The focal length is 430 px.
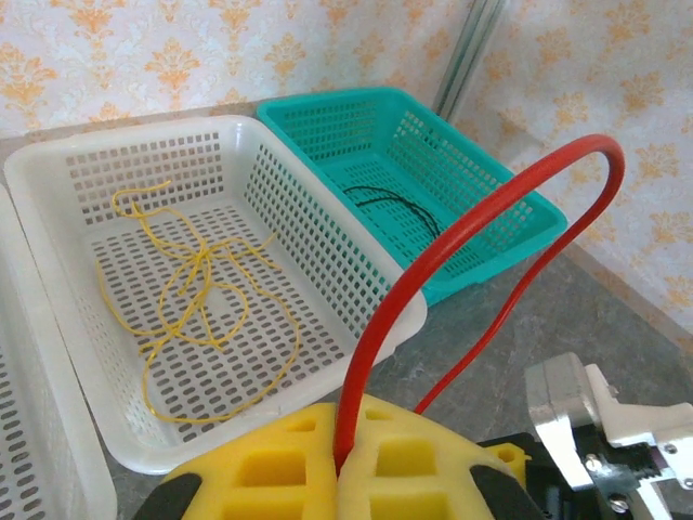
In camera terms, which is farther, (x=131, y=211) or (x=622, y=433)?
(x=131, y=211)

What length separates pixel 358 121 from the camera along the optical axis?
2.166 feet

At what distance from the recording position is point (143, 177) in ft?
1.568

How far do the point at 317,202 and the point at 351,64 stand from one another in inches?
10.76

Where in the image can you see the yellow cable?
(195, 293)

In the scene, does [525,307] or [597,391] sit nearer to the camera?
[597,391]

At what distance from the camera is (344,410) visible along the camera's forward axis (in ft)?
0.221

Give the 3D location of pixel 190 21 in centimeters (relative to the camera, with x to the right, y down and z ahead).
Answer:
(-15.7, -24.9, 43.9)

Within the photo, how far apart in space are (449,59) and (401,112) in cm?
16.3

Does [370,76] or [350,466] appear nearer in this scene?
[350,466]

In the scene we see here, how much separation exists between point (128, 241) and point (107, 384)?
0.785ft

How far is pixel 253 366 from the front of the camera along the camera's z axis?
406 millimetres

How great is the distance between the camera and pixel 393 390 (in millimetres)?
429

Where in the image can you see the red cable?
(476, 217)

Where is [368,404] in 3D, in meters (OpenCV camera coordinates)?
(0.005, 0.029, 0.085)

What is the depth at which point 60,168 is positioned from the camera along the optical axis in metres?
0.417

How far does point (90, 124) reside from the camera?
1.466 feet

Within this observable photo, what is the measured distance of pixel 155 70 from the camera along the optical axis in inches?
17.76

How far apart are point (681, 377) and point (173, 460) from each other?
596 mm
